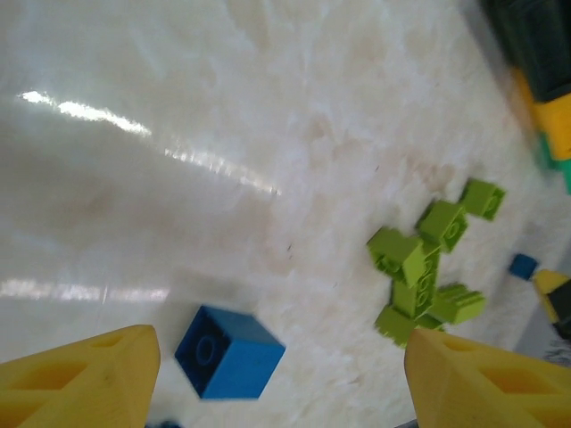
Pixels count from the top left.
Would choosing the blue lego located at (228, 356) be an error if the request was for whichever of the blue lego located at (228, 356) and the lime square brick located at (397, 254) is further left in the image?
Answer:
No
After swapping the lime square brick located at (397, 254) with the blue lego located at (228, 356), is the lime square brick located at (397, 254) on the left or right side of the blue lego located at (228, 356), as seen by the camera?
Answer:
Left
